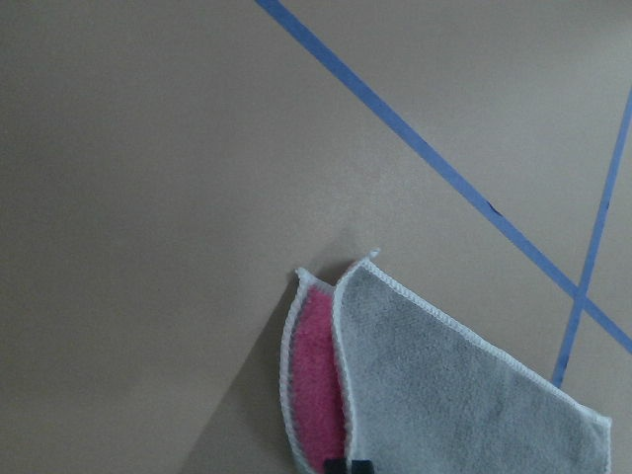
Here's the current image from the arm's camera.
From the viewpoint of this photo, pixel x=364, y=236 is 9 inches away.
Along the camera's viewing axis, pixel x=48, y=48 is 7 inches out.
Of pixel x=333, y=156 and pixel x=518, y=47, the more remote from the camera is pixel x=518, y=47.
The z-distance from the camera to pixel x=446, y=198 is 11 inches.
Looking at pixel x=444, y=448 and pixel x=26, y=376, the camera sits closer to pixel x=26, y=376.
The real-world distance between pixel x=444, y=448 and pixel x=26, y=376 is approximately 8 inches.
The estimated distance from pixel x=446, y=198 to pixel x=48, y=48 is 8 inches.
